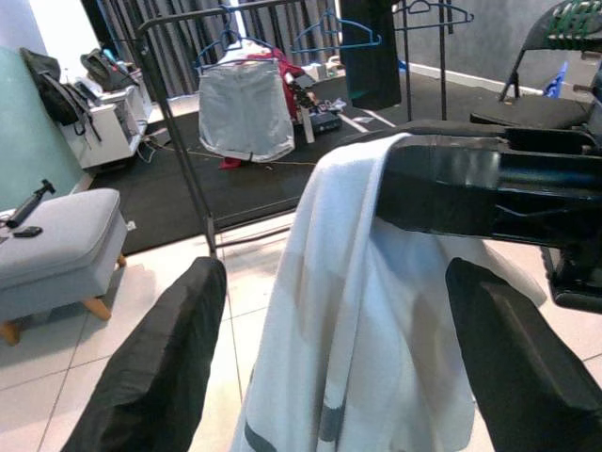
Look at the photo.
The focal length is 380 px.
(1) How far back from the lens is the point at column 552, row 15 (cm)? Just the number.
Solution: 123.2
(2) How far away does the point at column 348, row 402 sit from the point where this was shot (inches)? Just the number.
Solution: 5.2
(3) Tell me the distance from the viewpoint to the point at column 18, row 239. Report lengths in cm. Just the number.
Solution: 114.6
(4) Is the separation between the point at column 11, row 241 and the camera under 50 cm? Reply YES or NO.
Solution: NO.
